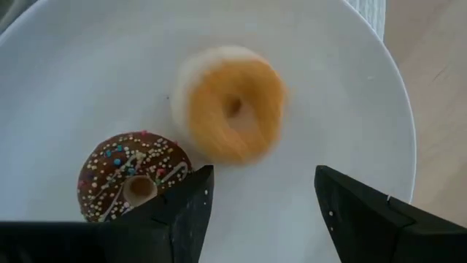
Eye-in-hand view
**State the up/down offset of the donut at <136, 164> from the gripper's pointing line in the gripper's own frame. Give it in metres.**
Up 0.02 metres.

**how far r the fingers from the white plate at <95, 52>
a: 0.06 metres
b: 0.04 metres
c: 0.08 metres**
c

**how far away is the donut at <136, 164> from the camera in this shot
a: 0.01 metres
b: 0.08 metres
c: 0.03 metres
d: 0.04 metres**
b

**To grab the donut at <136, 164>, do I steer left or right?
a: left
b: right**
a

